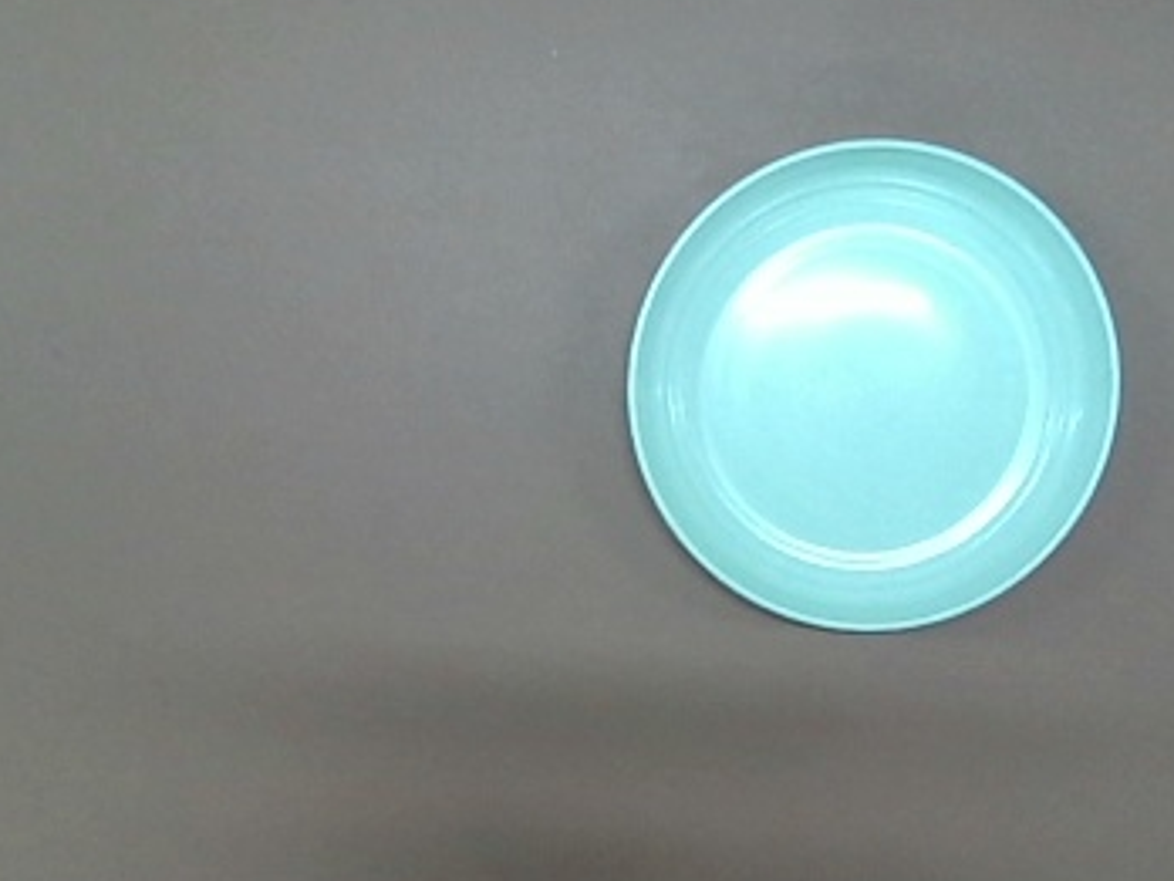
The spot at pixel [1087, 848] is 0 centimetres above the table.
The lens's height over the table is 56 centimetres.
